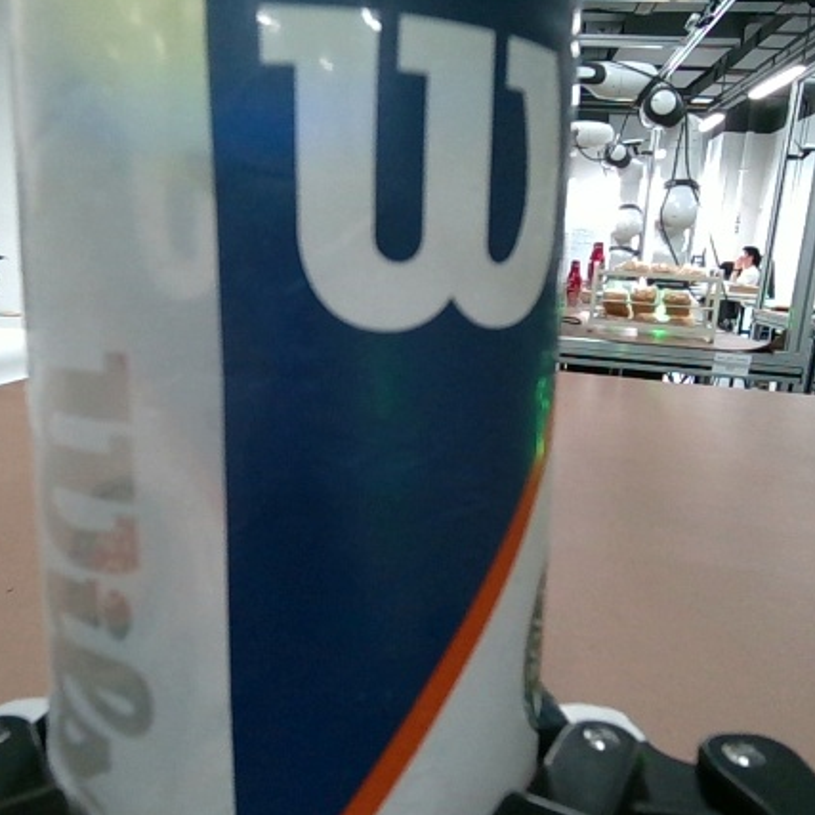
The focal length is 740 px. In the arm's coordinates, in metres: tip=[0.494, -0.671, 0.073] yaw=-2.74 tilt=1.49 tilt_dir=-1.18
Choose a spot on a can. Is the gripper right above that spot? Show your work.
Can: at (291, 138)
Where the gripper would land: below the picture
Offset right in the picture ≈ -0.003 m
Offset up in the picture ≈ -0.079 m, after correcting for the viewing angle (in raw pixels, the point is above the landing spot)
Picture right, in the arm's axes = (cos(yaw), sin(yaw)) = (cos(-2.74), sin(-2.74)) = (-0.920, -0.391)
Picture up, in the arm's axes = (-sin(yaw), cos(yaw)) = (0.391, -0.920)
Move = offset right × picture right + offset up × picture up = -0.003 × (-0.920, -0.391) + (-0.079) × (0.391, -0.920) = (-0.028, 0.074) m
Goal = tip + move = (0.494, -0.671) + (-0.028, 0.074) = (0.466, -0.597) m
Length of the move = √((-0.028)² + 0.074²) = 0.079 m
Lined up (within 0.02 m)? 0.079 ≥ 0.02, so no
